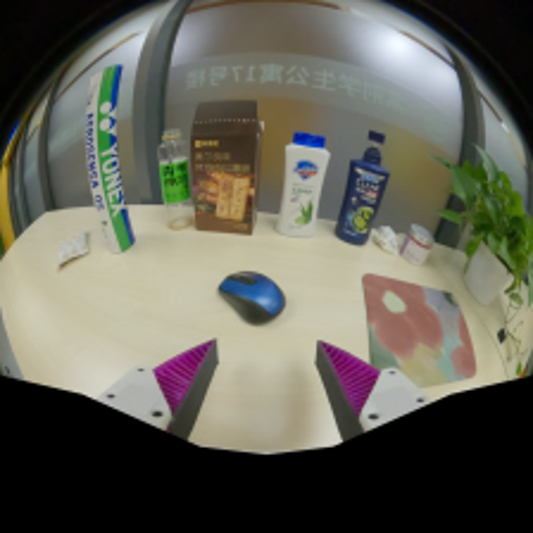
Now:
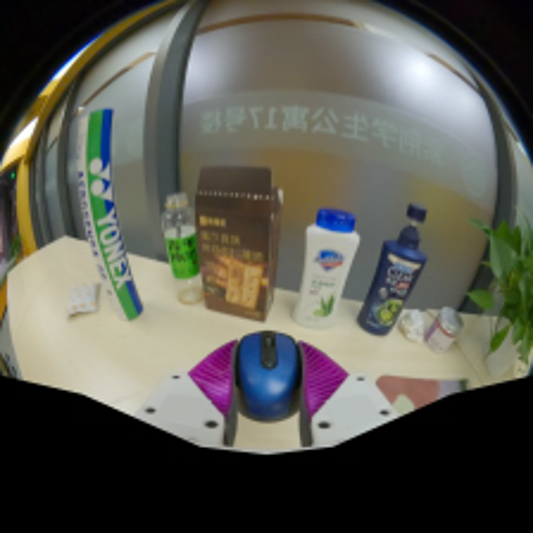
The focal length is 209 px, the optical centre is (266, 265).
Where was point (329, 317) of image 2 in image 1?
[310, 225]
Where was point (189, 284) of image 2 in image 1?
[179, 211]
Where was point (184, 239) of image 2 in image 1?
[177, 164]
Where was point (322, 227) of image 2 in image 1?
[298, 144]
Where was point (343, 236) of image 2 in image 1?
[316, 150]
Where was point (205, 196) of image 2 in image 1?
[201, 124]
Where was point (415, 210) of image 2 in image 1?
[374, 134]
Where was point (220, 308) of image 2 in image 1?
[209, 227]
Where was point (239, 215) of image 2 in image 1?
[230, 135]
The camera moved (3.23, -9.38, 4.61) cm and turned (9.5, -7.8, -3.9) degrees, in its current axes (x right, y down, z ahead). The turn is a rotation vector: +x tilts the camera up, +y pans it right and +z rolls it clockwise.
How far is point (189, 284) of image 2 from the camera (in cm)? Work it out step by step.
In image 1: (179, 211)
Lens distortion: too large to triangulate
Estimated depth ≈ 37.1 cm
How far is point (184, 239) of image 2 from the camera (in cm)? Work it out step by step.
In image 1: (177, 164)
Lens distortion: too large to triangulate
Estimated depth ≈ 32.9 cm
